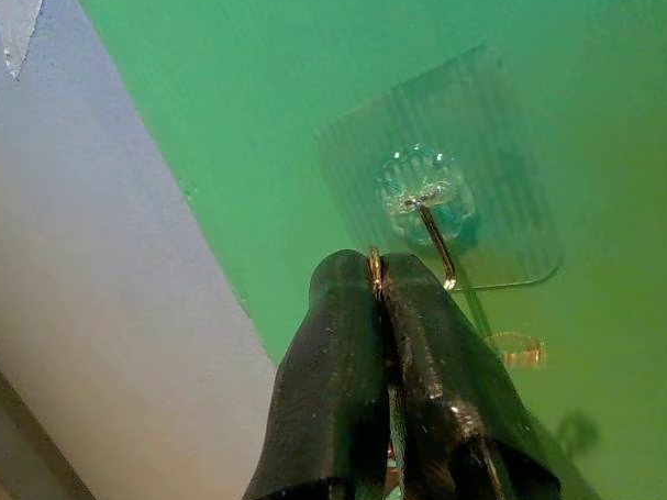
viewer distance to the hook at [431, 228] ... 12.3 centimeters
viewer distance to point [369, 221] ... 13.3 centimeters
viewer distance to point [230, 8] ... 12.8 centimeters
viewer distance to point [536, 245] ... 10.9 centimeters
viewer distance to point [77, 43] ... 19.4 centimeters
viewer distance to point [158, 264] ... 23.8 centimeters
